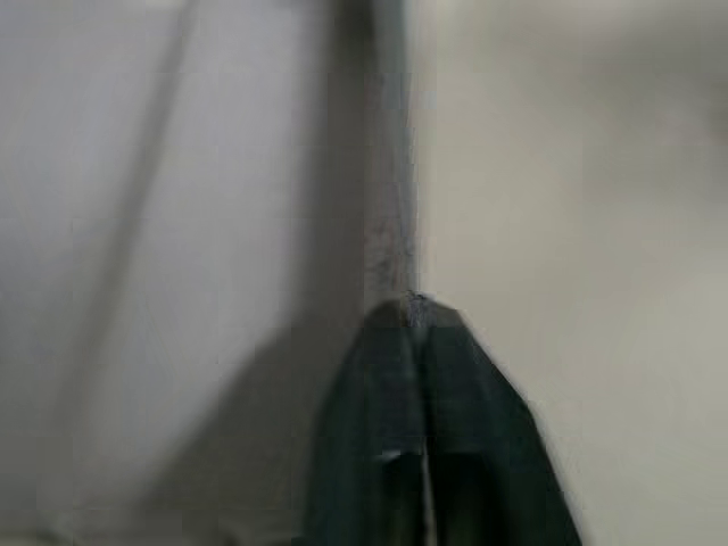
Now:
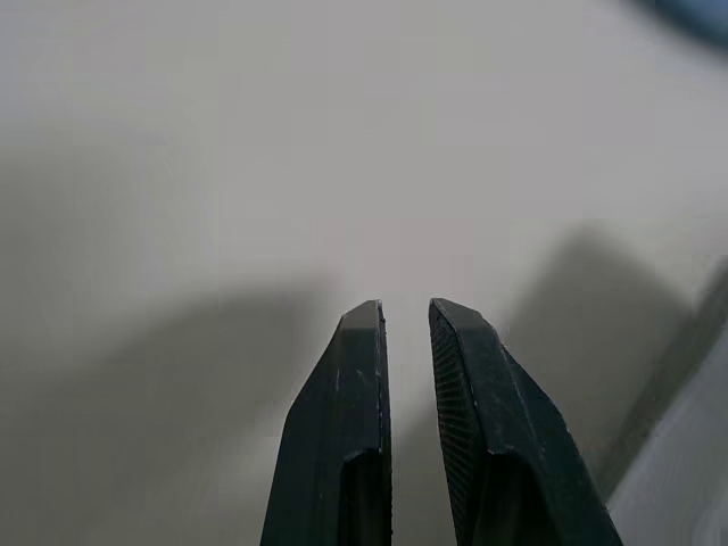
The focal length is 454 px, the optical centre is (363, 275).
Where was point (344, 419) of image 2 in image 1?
on the gripper
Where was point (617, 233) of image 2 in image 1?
[428, 73]
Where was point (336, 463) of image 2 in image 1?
on the gripper
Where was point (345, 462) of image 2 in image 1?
on the gripper
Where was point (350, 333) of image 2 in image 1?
on the gripper
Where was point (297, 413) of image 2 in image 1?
on the gripper
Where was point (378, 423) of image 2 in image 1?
on the gripper
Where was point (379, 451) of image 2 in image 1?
on the gripper
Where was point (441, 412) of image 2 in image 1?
on the gripper
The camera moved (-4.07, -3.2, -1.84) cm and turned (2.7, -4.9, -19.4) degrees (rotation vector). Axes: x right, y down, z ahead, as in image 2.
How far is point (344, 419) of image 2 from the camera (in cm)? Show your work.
In image 1: it moves with the camera, so can't triangulate
Depth ≈ 6.3 cm
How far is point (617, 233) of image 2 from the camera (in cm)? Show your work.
In image 1: (428, 73)
Lens distortion: small
Corrected for the turn = (428, 73) rotated by (-2.7, 4.9, 19.4) degrees = (527, 133)
Parallax in y = 133 - 233 = -100 px
Pixels from centre = 133 - 275 = -142 px
Depth = (focal length · move down - pixels from centre · move ahead) / parallax = (454 · (-3.2) - (-142) · (-1.84)) / (-100) = (-1452.8 - 261.28) / (-100) = -1714.08 / (-100) = 17.1 cm
